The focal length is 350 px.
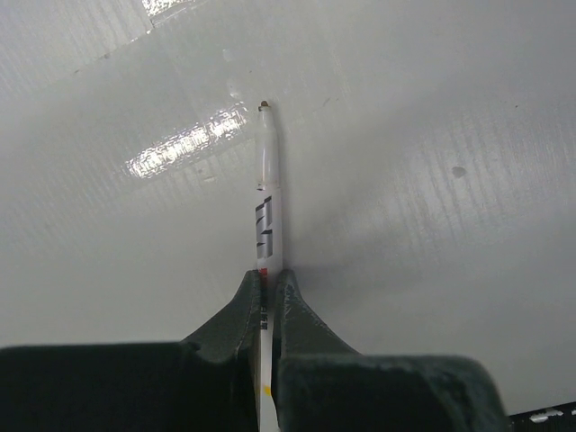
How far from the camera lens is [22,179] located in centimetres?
13.3

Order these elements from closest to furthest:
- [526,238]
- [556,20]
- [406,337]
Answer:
[556,20] < [526,238] < [406,337]

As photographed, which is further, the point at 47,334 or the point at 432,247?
the point at 47,334

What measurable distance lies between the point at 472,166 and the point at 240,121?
78mm

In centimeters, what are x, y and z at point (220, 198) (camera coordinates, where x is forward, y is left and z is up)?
(12.6, 2.6, 0.7)

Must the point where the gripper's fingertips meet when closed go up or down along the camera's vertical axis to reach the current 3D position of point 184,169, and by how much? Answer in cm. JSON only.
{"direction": "up", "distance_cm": 4.2}

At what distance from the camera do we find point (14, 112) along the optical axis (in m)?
0.12

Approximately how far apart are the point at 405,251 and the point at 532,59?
0.07 metres

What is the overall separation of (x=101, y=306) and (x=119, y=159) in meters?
0.07

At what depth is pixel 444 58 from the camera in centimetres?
10.3

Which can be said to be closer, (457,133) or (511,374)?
(457,133)

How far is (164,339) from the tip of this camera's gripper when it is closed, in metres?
0.06

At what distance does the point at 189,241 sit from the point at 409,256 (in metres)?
0.08

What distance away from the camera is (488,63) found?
0.10m

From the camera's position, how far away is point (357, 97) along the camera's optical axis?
10.9 cm

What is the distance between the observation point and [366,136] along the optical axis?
113 millimetres

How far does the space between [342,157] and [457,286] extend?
0.07m

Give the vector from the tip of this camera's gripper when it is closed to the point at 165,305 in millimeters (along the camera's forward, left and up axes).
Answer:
(2, 47, -12)

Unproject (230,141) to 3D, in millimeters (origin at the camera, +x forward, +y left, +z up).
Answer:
(117, 21, 26)

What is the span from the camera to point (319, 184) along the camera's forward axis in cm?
12.0

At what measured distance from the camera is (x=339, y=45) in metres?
0.10

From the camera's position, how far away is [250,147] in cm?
11.7

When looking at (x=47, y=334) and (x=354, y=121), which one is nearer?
(x=354, y=121)

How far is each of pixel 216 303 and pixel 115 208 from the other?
0.06 metres

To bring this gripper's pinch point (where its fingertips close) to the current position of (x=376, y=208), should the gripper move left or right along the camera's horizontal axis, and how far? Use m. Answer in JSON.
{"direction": "right", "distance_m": 0.038}

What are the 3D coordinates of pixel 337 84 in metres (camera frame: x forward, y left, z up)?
(0.108, -0.014, 0.042)

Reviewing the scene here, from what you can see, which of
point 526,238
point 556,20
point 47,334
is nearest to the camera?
point 556,20
